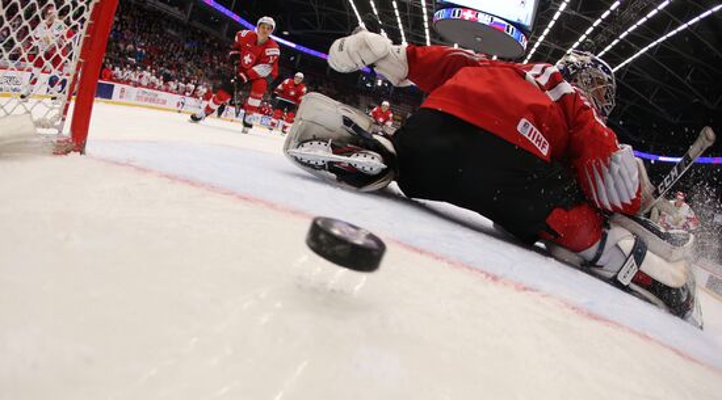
**What would the hockey puck near x=345, y=244 measure tip to tip?**
7.6 centimeters.

**What's the distance from my viewpoint to the hockey puck near x=345, y=244?**
56.1 centimeters.

